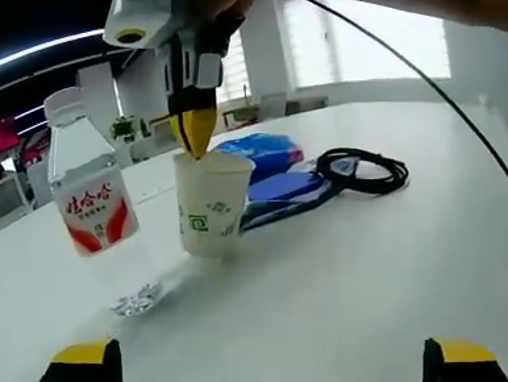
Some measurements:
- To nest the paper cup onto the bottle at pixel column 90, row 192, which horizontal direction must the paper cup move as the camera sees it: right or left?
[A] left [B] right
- [A] left
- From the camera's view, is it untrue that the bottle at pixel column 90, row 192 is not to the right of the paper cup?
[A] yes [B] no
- [B] no
